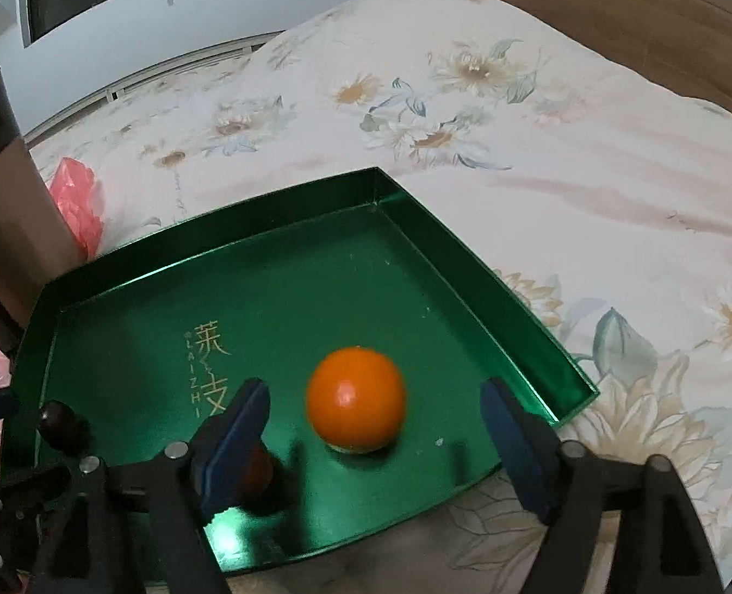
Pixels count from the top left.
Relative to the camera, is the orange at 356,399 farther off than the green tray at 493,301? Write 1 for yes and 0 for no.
0

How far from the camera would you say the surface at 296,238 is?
23.6 cm or so.

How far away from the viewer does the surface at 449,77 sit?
I'd estimate 40.6 cm.

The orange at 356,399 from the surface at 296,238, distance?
15.2 cm

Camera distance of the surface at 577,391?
Looks like 12.0 cm.

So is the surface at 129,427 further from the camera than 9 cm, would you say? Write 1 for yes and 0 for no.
1

